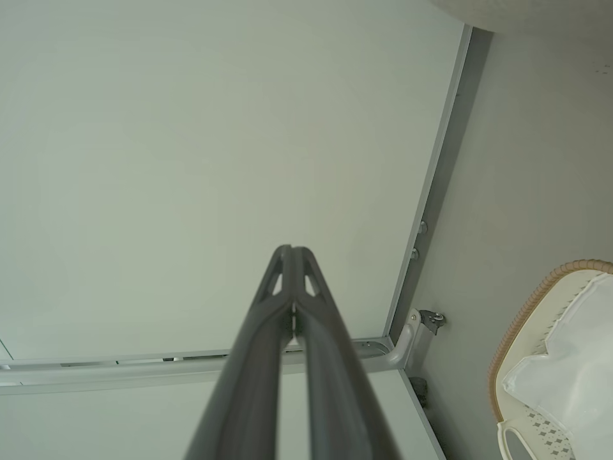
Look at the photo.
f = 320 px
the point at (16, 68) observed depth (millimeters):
510
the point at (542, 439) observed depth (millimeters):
440
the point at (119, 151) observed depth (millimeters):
617
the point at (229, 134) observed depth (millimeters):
647
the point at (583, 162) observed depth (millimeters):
489
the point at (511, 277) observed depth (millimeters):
630
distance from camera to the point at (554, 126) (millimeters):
531
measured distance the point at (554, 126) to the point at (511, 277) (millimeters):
278
